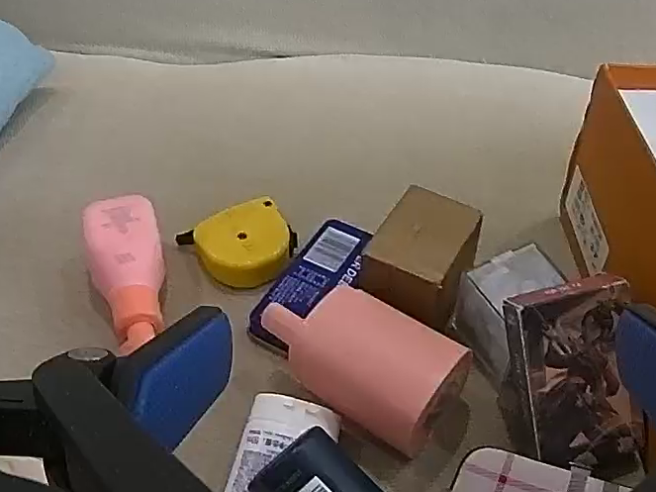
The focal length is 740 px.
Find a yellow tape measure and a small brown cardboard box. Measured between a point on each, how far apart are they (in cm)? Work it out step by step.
Yellow tape measure: pixel (246, 242), depth ≈ 40.1 cm
Small brown cardboard box: pixel (421, 250), depth ≈ 37.4 cm
Difference in the image plane ≈ 9.6 cm
Depth difference = 40.1 − 37.4 = 2.7 cm
Distance = √(difference in the image plane² + depth difference²) = √(9.6² + 2.7²) = 10.0 cm
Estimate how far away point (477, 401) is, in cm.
36.8
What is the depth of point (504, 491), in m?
0.303
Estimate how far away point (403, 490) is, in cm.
32.5
